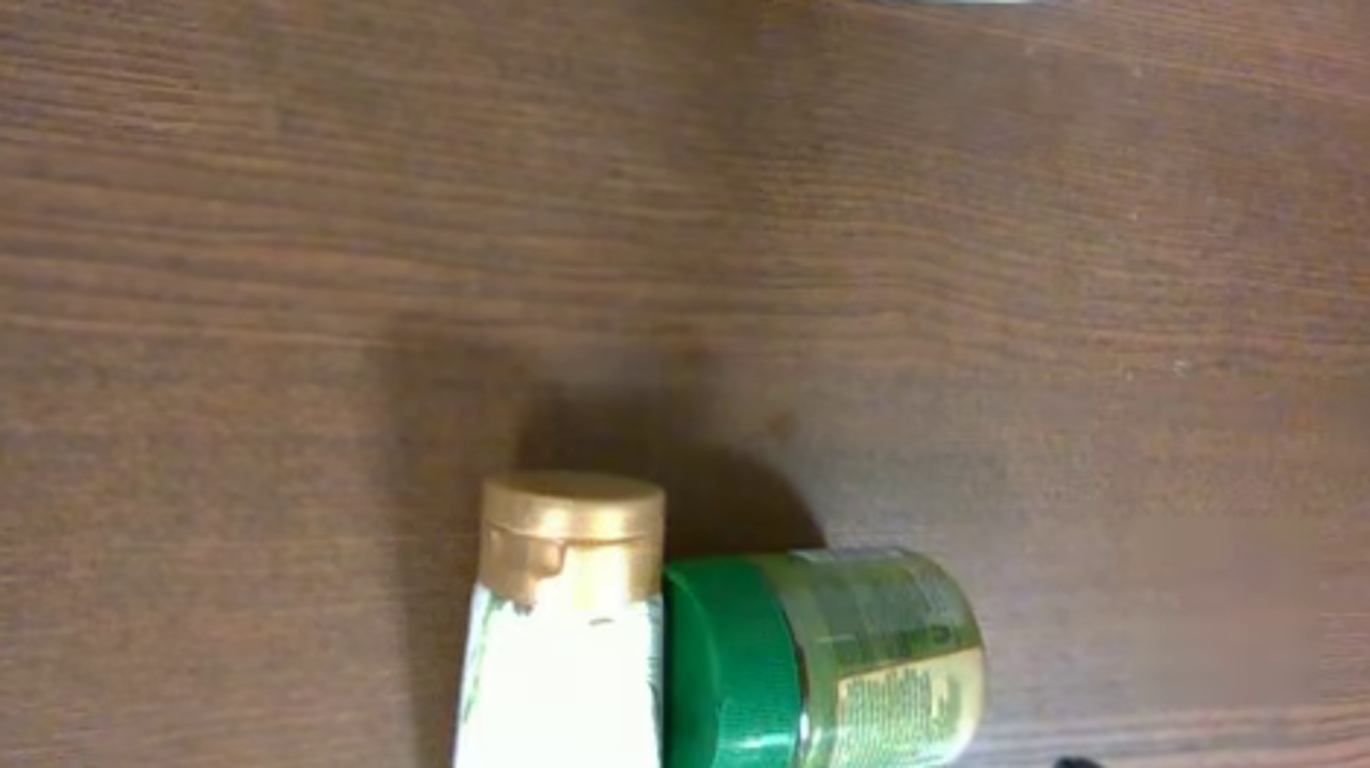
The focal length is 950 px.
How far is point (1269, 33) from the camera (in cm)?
35.1
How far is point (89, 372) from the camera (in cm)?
23.4
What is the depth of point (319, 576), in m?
0.259
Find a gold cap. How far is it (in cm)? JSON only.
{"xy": [568, 524], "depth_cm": 22.7}
